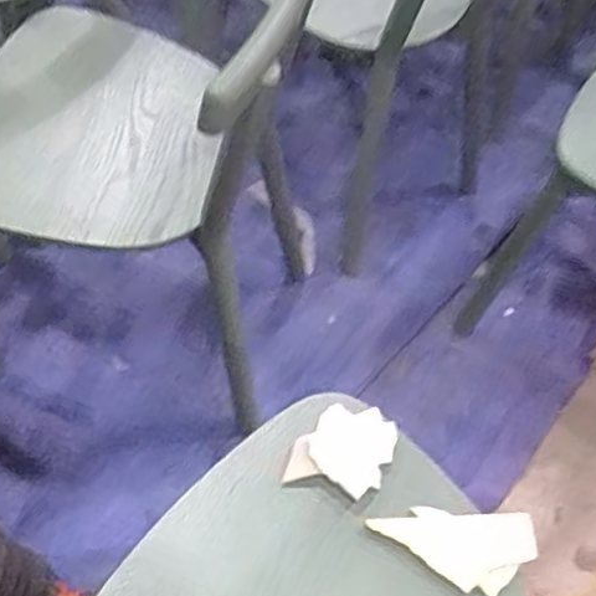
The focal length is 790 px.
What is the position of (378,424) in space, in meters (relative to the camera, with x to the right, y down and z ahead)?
(0.091, 0.144, 0.884)

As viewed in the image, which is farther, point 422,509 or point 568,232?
point 568,232

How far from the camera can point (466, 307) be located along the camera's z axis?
159.4cm

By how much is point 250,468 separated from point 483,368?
74.3 cm

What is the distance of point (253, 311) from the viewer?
1.604 m

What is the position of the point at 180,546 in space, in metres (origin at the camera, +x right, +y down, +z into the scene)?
(-0.126, 0.267, 0.826)

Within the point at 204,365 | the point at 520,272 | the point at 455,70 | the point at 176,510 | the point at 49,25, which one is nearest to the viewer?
the point at 176,510

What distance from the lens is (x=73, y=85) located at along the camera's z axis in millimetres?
1292

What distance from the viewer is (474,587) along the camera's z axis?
0.814 metres

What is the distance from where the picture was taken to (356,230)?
1.772 metres

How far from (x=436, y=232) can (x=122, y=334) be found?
2.302 ft

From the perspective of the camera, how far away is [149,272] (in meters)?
1.563

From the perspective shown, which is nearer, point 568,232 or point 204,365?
point 204,365

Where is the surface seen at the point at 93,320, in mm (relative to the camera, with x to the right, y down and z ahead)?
(-403, 47, 1559)

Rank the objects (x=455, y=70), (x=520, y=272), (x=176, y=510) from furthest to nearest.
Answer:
(x=455, y=70) > (x=520, y=272) > (x=176, y=510)

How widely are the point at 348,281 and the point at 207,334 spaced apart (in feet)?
1.079

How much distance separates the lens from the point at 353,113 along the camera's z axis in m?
1.934

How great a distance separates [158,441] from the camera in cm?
139.7

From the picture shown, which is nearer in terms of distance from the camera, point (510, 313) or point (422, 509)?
point (422, 509)

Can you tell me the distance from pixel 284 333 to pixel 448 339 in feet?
1.071

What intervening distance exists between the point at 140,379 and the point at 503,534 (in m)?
0.825

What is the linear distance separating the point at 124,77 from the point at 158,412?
57.7 cm

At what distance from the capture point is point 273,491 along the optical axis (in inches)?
33.96
